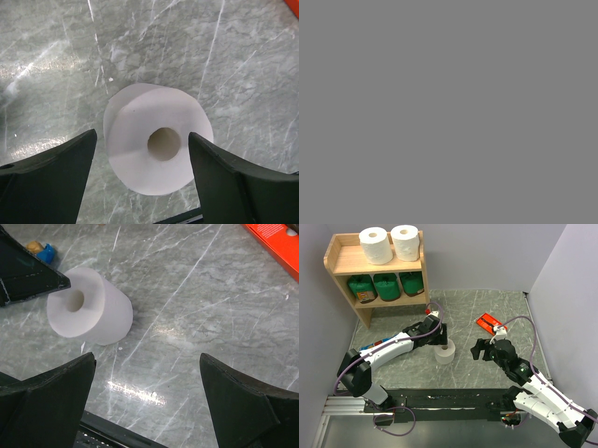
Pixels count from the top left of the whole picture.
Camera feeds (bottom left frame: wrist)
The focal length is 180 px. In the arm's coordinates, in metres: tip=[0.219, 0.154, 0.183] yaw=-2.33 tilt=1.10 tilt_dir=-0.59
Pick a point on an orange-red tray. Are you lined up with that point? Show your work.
Orange-red tray: pixel (276, 243)
Going straight down, the gripper lands at: (184, 365)
Error right in the picture: about 0.154 m
Error up in the picture: about 0.188 m
Picture right, in the arm's axes = (cos(yaw), sin(yaw)) = (cos(-2.33), sin(-2.33)) = (-0.688, -0.725)
Picture up, in the arm's axes = (-sin(yaw), cos(yaw)) = (0.725, -0.688)
Move = error right * picture right + error up * picture up = 0.154 * (-0.688, -0.725) + 0.188 * (0.725, -0.688) = (0.030, -0.241) m
Goal = tip + move = (0.219, 0.154) + (0.030, -0.241) = (0.249, -0.087) m
Length of the move = sqrt(0.030^2 + (-0.241)^2) = 0.243 m
Lined up (within 0.02 m)? 0.243 >= 0.02, so no
